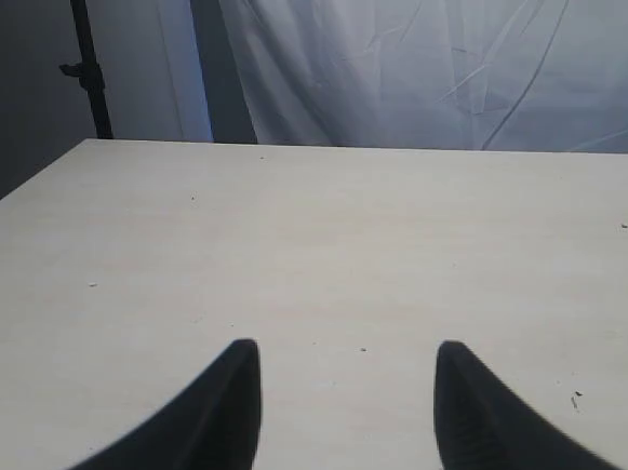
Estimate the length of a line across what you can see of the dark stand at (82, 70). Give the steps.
Real span ≈ 4.6 cm
Endpoints: (66, 75), (99, 67)
Span in pixels = √((99 - 66)² + (75 - 67)²) = 34 px
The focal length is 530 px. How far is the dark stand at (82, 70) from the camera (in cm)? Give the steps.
Distance from the camera = focal length · real span / span in pixels = 530 · 4.6 / 34 = 71.7 cm
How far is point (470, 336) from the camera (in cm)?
38.8
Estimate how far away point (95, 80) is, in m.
0.771
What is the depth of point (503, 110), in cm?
80.0
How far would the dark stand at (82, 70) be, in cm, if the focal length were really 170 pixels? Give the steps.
Distance from the camera = focal length · real span / span in pixels = 170 · 4.6 / 34 = 23.0 cm
